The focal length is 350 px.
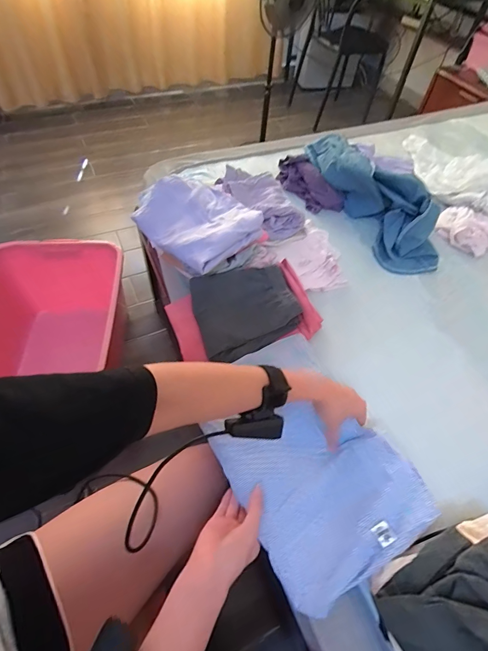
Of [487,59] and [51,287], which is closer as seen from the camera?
[51,287]

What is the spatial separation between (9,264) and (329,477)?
1.171 metres

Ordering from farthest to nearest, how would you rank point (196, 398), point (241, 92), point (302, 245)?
point (241, 92) > point (302, 245) > point (196, 398)

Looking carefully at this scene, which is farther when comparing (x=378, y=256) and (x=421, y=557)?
(x=378, y=256)

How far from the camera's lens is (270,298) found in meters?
0.627

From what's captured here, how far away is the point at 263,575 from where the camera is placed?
91.9 cm

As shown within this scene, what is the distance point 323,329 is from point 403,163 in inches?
25.97

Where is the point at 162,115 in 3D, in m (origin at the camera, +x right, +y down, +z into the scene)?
(-0.504, -1.303, 2.142)

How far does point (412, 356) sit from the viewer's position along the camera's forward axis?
657mm

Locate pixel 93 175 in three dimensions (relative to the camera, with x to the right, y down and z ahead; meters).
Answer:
(-0.780, -0.777, 1.798)

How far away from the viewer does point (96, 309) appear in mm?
1272

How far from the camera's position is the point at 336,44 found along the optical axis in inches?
74.12

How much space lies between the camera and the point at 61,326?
4.212ft

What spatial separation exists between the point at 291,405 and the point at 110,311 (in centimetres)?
93.5

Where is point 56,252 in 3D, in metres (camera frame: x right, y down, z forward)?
(-0.610, -0.241, 1.141)

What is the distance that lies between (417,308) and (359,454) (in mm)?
340

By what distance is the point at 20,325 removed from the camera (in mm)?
1257

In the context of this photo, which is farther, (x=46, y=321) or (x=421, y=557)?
(x=46, y=321)

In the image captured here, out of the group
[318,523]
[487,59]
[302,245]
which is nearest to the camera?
[318,523]

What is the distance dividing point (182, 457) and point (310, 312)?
0.325 m

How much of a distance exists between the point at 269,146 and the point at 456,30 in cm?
192.7

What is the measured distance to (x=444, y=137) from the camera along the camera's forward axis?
42.45 inches

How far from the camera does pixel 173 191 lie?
2.214ft
